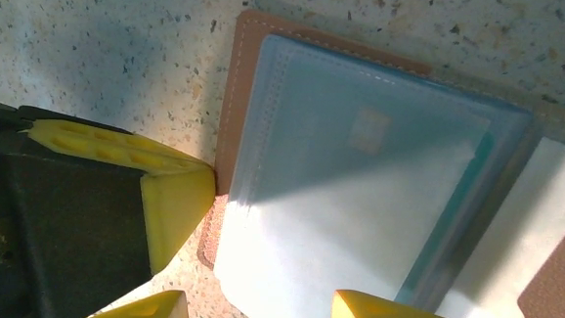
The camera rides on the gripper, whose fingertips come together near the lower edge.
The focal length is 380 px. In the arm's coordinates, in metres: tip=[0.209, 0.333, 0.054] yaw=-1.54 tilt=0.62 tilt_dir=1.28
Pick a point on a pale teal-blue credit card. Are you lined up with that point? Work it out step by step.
Pale teal-blue credit card: pixel (330, 221)
Going straight down, the gripper lands at: (314, 258)
Offset right in the image ~ 0.005 m
Offset up in the image ~ 0.013 m
Image right, in the arm's axes = (cos(yaw), sin(yaw)) = (cos(-1.54), sin(-1.54)) = (0.031, -1.000)
Image up, in the arm's axes = (-sin(yaw), cos(yaw)) = (1.000, 0.031)
Move = offset right * image right + offset up * image up = 0.005 * (0.031, -1.000) + 0.013 * (1.000, 0.031) = (0.013, -0.005) m
Target = tip + move = (0.209, 0.333) + (0.013, -0.005) = (0.222, 0.328) m
Length of the move = sqrt(0.013**2 + (-0.005)**2) = 0.014 m
Lined up (within 0.02 m)? 0.014 < 0.02, so yes
